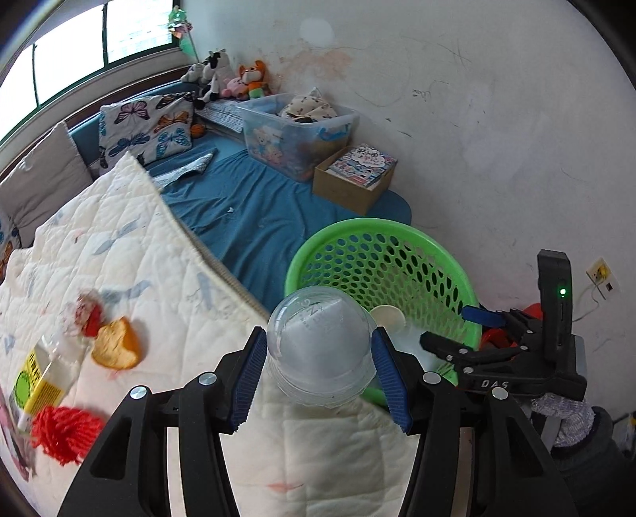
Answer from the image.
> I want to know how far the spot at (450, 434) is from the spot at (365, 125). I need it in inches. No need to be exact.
40in or so.
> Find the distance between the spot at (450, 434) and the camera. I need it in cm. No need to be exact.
Around 5cm.
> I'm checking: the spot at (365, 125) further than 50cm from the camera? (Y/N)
Y
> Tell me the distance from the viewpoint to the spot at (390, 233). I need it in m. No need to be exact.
About 0.37m from the camera.
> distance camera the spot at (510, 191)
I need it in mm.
About 578mm from the camera.
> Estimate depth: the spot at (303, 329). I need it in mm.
Looks like 120mm.
